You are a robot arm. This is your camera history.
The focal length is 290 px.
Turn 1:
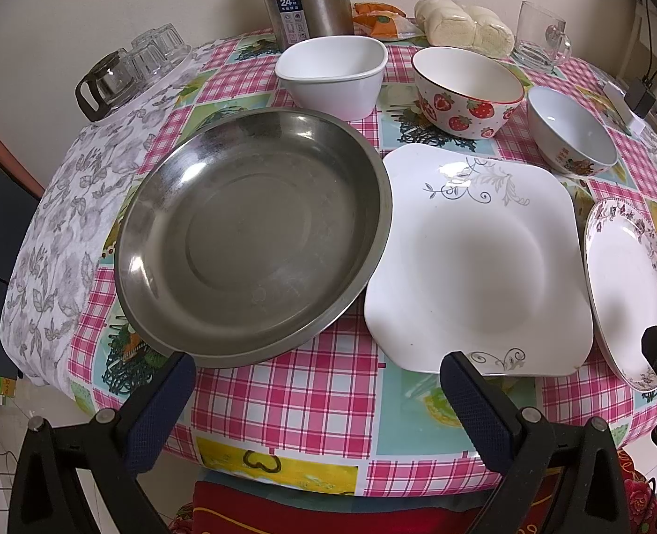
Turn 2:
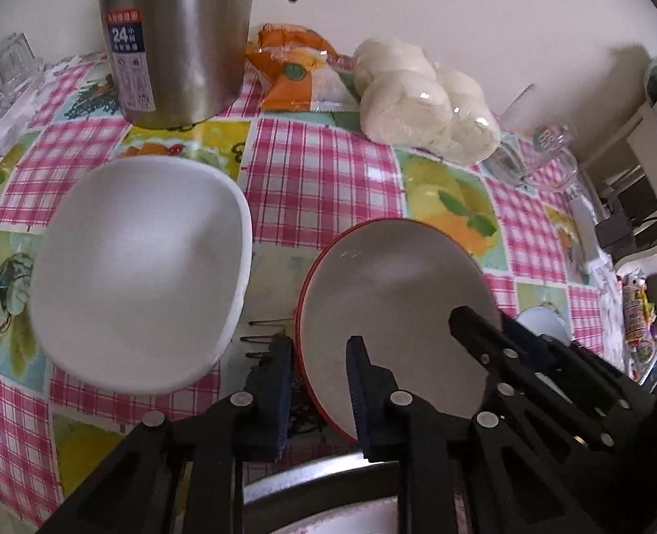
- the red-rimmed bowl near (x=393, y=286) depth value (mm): 168
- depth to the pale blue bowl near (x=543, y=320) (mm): 166
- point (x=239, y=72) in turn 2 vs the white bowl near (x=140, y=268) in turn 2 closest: white bowl near (x=140, y=268) in turn 2
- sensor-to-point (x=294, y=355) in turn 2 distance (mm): 109
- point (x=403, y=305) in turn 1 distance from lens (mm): 169
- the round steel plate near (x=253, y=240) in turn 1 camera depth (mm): 222
